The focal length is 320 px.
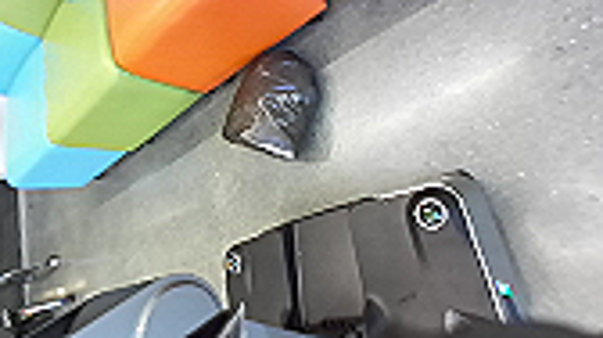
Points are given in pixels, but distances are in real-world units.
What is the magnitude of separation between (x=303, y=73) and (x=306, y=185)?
1.176 feet

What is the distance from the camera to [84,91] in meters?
1.08

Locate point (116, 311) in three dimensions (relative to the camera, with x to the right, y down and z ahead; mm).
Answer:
(-166, 128, 293)

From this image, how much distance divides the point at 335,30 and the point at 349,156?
0.41 metres

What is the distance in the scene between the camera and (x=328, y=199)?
1.03 metres

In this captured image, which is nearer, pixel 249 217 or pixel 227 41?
pixel 227 41

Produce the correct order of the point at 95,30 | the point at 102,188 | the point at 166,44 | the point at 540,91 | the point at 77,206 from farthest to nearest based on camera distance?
1. the point at 77,206
2. the point at 102,188
3. the point at 95,30
4. the point at 166,44
5. the point at 540,91

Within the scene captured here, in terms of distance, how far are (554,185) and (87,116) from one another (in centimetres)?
141.4

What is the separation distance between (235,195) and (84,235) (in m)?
1.38

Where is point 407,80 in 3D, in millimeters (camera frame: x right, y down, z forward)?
(298, -247, 905)

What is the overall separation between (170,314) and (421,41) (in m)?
0.89

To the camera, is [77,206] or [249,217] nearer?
[249,217]

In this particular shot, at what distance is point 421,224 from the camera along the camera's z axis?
0.59m

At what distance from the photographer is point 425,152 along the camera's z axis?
0.87 meters

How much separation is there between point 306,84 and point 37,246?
2.71m

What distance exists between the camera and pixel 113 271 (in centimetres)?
181.3

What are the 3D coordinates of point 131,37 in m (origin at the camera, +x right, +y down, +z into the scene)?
(-0.482, -0.374, 0.921)

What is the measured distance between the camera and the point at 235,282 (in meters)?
0.88

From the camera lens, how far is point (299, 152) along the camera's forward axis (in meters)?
1.11

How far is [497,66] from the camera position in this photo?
2.588ft

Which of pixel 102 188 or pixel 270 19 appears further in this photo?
pixel 102 188

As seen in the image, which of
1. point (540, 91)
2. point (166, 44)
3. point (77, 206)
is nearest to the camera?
point (540, 91)

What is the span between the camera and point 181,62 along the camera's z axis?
1.02m
